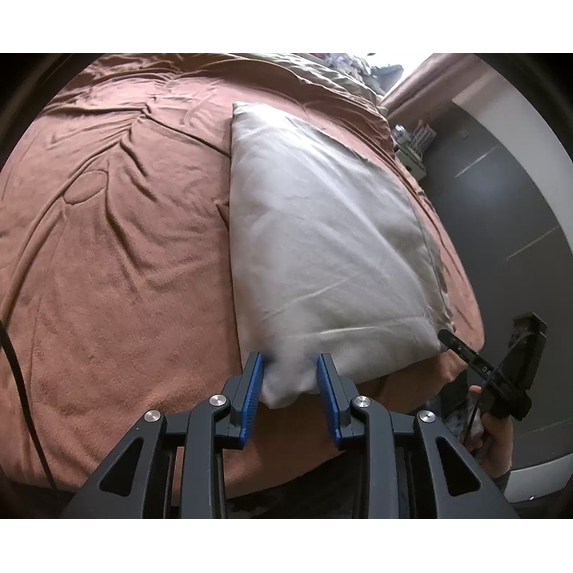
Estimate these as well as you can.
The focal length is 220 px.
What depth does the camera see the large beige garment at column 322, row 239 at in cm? 16.0 centimeters.
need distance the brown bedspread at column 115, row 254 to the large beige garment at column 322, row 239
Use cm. 16.6 centimeters.
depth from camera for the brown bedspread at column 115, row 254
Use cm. 13.2 centimeters.
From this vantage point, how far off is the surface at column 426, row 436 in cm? 5.4 centimeters.
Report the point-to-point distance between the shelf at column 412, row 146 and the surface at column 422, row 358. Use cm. 172.6 centimeters.
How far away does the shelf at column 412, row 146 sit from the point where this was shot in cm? 113.8 centimeters.
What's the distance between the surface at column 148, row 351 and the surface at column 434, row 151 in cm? 203.9 centimeters.
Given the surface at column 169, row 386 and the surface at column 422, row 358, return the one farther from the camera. The surface at column 422, row 358.
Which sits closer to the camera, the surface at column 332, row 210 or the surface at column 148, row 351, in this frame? The surface at column 148, row 351.
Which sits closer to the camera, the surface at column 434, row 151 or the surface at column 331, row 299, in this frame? The surface at column 331, row 299.
